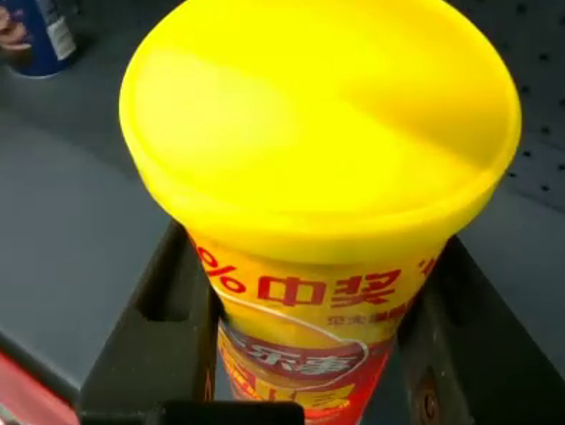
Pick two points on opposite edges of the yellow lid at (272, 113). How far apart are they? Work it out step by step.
Real span ≈ 6.1 cm
Edges: (121, 113), (519, 113)
Apparent span = 519 - 121 = 398 px
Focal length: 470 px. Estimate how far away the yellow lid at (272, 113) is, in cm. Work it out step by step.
Depth = focal length × real span / apparent span = 470 × 6.1 / 398 = 7.2 cm
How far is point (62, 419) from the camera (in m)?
0.259
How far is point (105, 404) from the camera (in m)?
0.068
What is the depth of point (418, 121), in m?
0.070
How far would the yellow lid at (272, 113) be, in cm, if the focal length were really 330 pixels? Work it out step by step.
Depth = focal length × real span / apparent span = 330 × 6.1 / 398 = 5.1 cm
